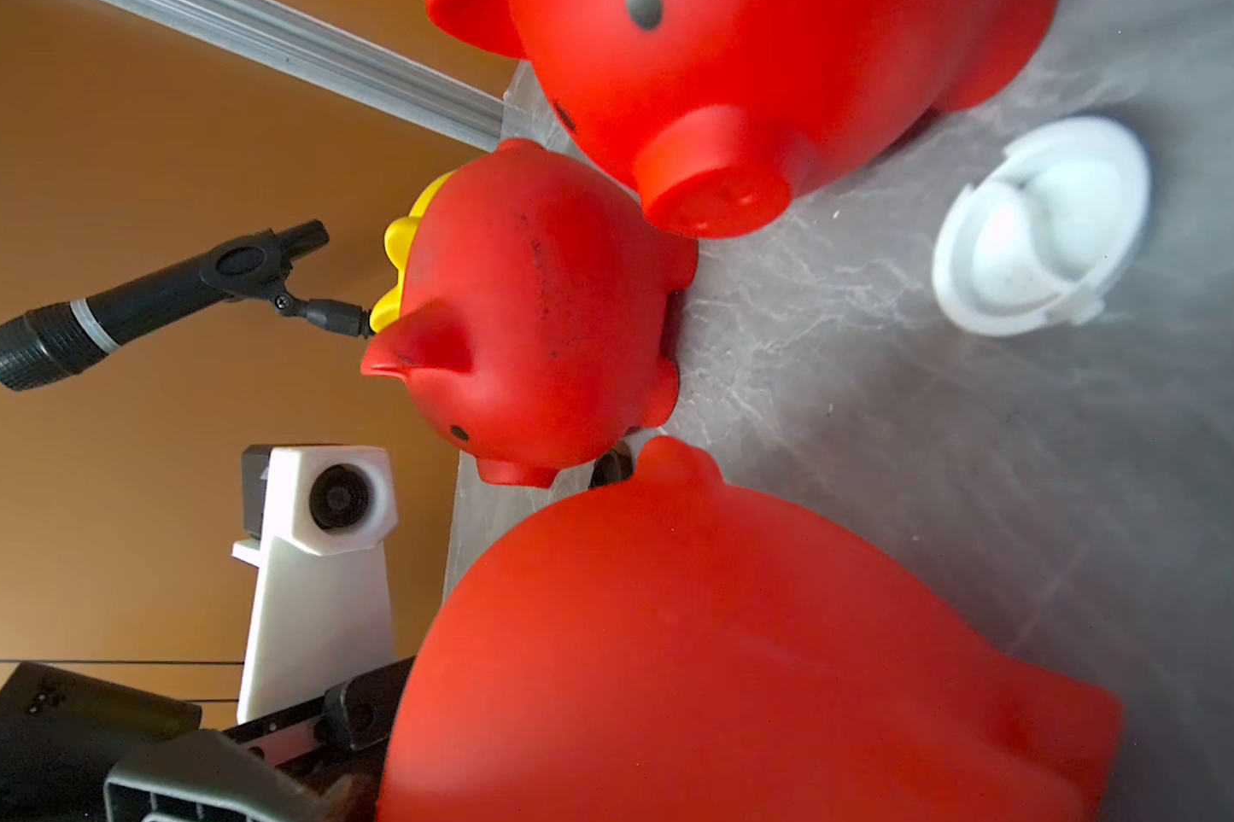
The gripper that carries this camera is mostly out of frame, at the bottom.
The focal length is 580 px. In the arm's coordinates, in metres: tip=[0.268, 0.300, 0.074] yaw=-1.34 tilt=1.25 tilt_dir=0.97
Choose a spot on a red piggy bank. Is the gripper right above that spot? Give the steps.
Red piggy bank: pixel (729, 92)
Where the gripper would land: (896, 782)
Gap right in the picture ≈ 0.034 m (measured parallel to the ground, though from here the point appears left of the landing spot)
Gap up in the picture ≈ 0.112 m
Picture right, in the arm's axes = (cos(yaw), sin(yaw)) = (cos(-1.34), sin(-1.34)) = (0.229, -0.973)
Picture up, in the arm's axes = (-sin(yaw), cos(yaw)) = (0.973, 0.229)
Move = gap right * picture right + gap up * picture up = 0.034 * (0.229, -0.973) + 0.112 * (0.973, 0.229) = (0.117, -0.007) m
Target = tip + move = (0.268, 0.300) + (0.117, -0.007) = (0.385, 0.293) m
Distance to move = sqrt(0.117^2 + (-0.007)^2) = 0.117 m
Lined up (within 0.02 m)? 0.117 >= 0.02, so no
